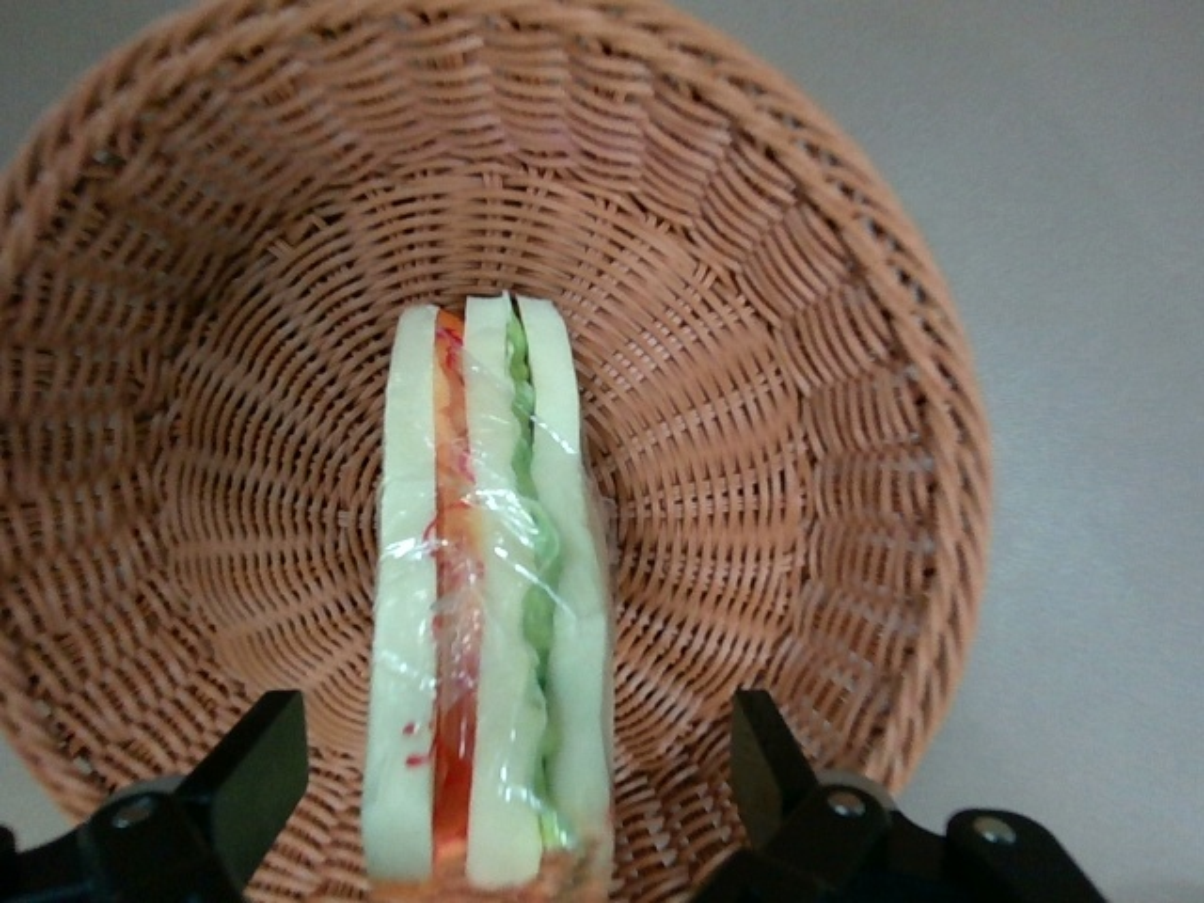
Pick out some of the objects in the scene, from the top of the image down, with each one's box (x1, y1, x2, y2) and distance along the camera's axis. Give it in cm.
1. brown wicker basket: [0, 0, 990, 901]; 22.3 cm
2. wrapped sandwich: [361, 295, 613, 901]; 13.2 cm

